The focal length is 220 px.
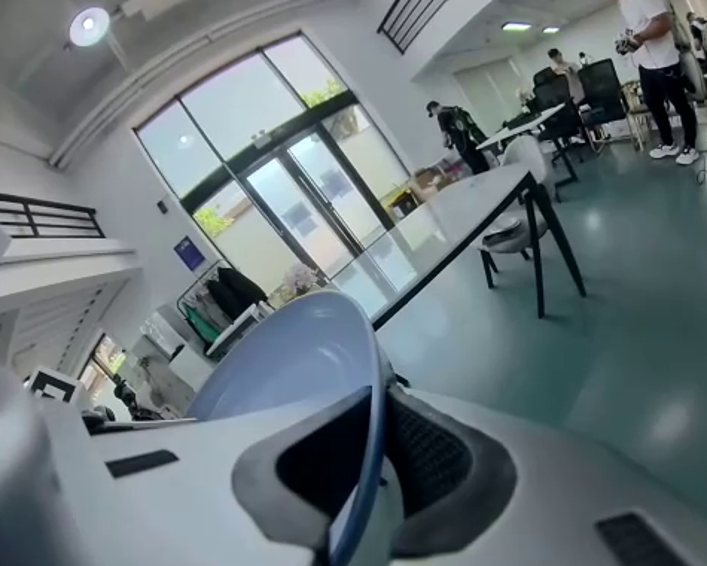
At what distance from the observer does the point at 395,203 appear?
3701mm

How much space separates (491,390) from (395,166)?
13.358ft

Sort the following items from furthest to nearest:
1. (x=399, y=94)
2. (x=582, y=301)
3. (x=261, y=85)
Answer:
(x=399, y=94)
(x=261, y=85)
(x=582, y=301)

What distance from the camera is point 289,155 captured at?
338.4 cm

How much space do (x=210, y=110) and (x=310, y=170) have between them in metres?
2.022

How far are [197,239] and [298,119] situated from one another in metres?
2.492

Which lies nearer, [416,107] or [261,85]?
[261,85]

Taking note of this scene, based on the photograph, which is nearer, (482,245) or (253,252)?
(482,245)

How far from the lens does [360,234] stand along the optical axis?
153.50 inches

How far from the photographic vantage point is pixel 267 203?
341.9cm

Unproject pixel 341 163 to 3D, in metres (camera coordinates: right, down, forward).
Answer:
(-0.242, -2.056, 3.598)

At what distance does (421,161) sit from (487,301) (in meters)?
3.404

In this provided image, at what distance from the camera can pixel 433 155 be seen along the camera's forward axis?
12.074 feet

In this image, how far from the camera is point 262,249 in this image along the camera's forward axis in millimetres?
3512

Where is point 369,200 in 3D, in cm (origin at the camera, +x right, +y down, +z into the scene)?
(26.9, -145.9, 380.7)

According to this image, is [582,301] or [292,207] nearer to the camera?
[582,301]

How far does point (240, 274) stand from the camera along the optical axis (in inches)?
116.14

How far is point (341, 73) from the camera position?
321.9 cm

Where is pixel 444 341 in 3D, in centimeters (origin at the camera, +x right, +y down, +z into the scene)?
(53.9, 35.9, 125.7)

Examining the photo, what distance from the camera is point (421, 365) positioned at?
1.232m

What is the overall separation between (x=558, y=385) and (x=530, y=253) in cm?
97.9

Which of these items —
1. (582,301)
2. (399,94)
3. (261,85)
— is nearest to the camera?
(582,301)

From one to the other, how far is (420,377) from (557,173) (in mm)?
2598
